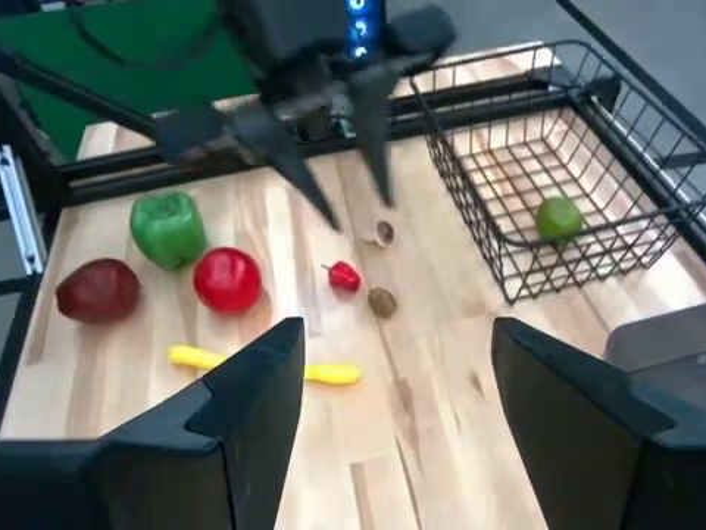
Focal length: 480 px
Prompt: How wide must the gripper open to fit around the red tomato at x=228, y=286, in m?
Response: 0.066 m.

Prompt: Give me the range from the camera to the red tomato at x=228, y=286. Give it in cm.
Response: 47.5 cm.

